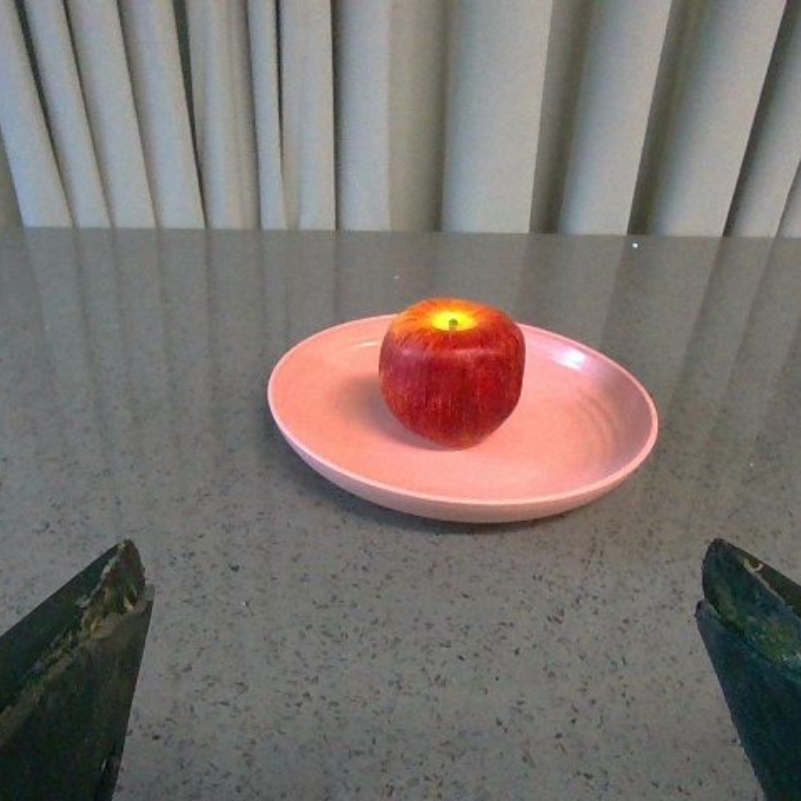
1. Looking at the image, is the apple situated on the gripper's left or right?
Right, no doubt.
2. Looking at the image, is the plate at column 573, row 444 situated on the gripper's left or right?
Right, no doubt.
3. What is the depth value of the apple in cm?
30.0 centimeters.
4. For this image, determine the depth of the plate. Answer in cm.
Close to 34.0 centimeters.
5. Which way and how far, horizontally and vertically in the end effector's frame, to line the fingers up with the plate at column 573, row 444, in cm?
The gripper should go 10.5 centimeters to the right and 11.6 centimeters down.
